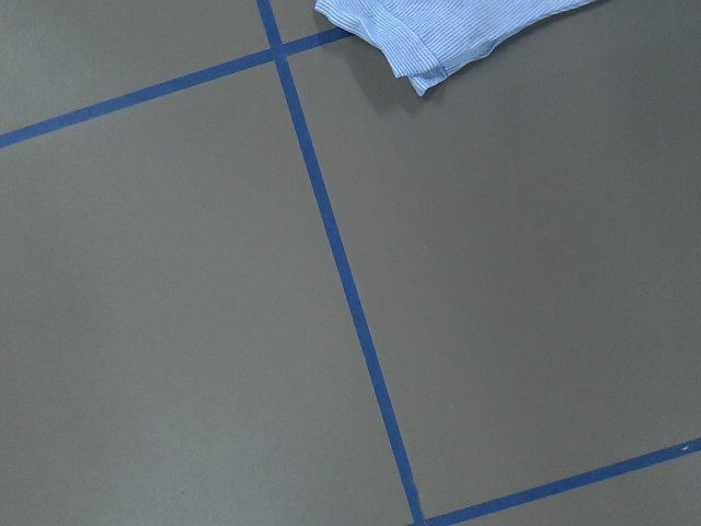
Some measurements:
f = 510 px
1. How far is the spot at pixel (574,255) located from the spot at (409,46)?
Approx. 0.210 m.
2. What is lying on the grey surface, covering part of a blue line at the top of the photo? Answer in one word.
Cloth
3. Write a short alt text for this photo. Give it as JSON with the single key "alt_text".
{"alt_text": "A light blue striped cloth at the top of a grey surface marked with blue lines."}
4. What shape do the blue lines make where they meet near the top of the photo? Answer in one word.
Cross
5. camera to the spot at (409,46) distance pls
Approx. 0.392 m.
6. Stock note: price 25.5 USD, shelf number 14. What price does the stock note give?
The price is 25.5 USD.
